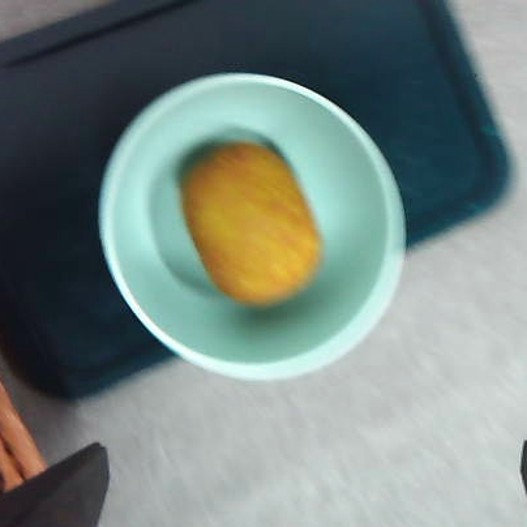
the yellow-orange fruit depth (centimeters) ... 25.6
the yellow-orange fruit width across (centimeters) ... 5.3
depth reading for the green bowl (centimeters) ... 26.2
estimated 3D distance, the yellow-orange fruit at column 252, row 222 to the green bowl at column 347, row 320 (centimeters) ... 6.0
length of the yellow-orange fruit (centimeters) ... 7.5
